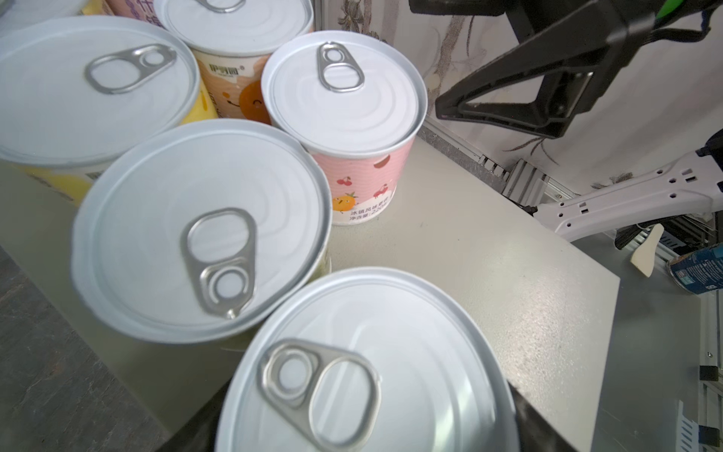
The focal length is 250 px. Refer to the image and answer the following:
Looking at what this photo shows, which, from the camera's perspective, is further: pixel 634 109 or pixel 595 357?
pixel 634 109

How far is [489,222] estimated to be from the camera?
6.69 inches

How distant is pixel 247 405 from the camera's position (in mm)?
61

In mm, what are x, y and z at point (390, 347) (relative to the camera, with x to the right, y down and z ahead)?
(6, 32, 70)

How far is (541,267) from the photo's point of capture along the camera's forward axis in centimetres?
16.1

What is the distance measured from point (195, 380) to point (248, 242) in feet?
0.25

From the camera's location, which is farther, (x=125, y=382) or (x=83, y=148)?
(x=125, y=382)

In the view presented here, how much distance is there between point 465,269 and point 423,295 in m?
0.09

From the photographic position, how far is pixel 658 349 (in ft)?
1.74

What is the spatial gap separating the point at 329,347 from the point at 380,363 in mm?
14

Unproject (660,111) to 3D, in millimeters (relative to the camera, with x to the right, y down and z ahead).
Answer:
(555, -200, 480)

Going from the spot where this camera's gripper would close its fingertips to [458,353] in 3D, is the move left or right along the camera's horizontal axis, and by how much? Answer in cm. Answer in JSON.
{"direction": "right", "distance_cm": 2.6}

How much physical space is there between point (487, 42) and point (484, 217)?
1.960ft

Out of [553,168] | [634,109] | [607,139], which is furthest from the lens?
[553,168]

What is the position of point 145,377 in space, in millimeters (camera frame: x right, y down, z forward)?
(-97, 62, 109)

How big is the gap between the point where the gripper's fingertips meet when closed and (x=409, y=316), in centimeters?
3.5

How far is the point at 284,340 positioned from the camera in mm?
66

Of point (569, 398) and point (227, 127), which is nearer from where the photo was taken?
point (227, 127)

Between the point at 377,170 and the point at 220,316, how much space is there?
79 millimetres

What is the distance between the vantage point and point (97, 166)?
8.5 cm

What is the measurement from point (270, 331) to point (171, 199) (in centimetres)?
5.3

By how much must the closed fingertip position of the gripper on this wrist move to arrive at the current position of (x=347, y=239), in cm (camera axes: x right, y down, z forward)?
(-1.2, -4.2, 5.4)

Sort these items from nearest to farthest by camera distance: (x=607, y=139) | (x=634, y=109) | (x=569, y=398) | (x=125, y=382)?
1. (x=125, y=382)
2. (x=569, y=398)
3. (x=634, y=109)
4. (x=607, y=139)

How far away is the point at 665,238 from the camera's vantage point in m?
0.67

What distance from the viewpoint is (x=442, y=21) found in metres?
0.61

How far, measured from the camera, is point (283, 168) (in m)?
0.09

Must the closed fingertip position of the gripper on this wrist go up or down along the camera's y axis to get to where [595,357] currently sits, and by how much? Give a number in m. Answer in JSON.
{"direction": "down", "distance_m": 0.020}
